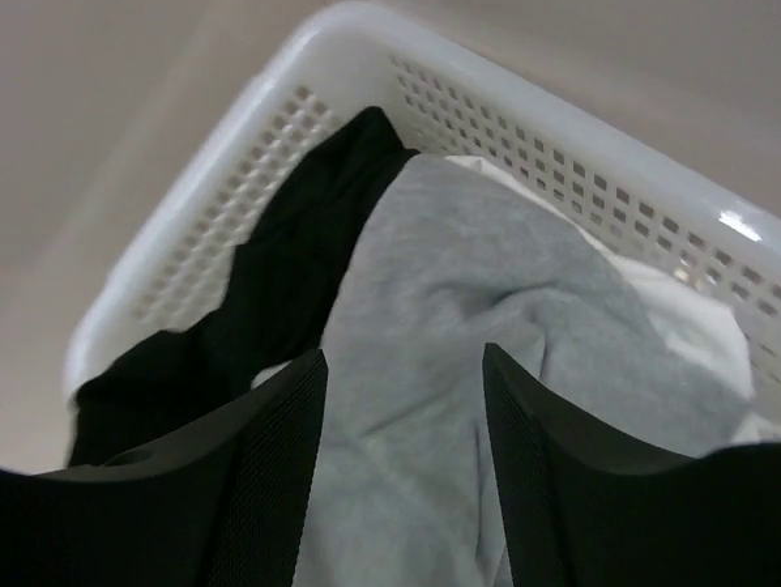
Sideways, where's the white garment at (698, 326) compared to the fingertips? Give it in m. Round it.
Right 0.12 m.
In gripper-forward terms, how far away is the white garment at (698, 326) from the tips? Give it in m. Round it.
0.04 m.
